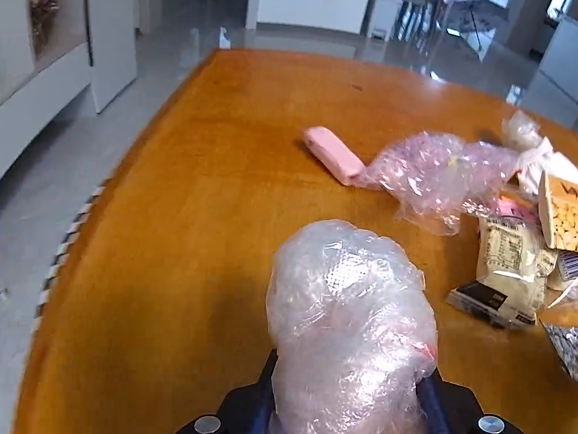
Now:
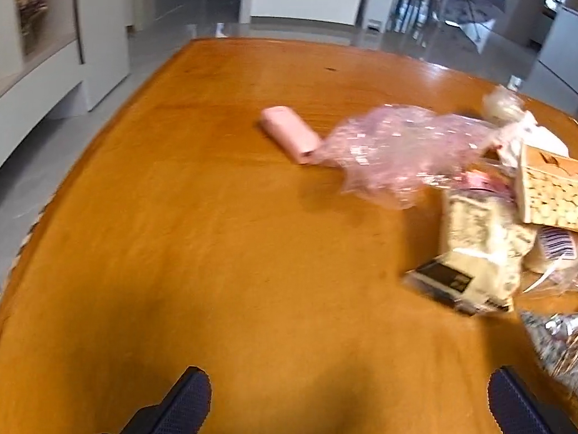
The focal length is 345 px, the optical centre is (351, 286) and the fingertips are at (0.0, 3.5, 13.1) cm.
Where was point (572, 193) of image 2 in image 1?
out of view
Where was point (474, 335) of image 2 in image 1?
[507, 347]
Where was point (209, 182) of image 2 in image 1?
[258, 201]
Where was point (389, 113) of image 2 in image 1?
[428, 141]
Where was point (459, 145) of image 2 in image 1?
[491, 174]
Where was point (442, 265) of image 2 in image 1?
[482, 286]
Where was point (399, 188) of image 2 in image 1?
[446, 216]
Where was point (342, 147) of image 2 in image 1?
[387, 173]
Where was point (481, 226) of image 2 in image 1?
[514, 252]
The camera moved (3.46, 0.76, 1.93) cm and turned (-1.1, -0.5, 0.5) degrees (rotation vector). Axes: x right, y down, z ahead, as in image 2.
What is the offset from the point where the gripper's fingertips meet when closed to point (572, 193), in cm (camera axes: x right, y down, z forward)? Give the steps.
Same point in image 1: out of view, so can't triangulate
Depth ~ 19.5 cm
Right of the camera ~ 15.1 cm
Down from the camera ~ -6.3 cm
Offset = (right, down, depth) - fingertips = (15.1, -6.3, 19.5) - (0.0, 3.5, 13.1) = (15.1, -9.8, 6.4) cm
Between the fingers? no
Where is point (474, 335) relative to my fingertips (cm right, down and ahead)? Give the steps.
Same point in image 1: (507, 347)
Lens distortion: too large to triangulate
Depth ~ 20.2 cm
Right of the camera ~ 7.6 cm
Down from the camera ~ 3.1 cm
Offset = (right, down, depth) - fingertips = (7.6, 3.1, 20.2) - (0.0, 3.5, 13.1) = (7.6, -0.4, 7.1) cm
Between the fingers? no
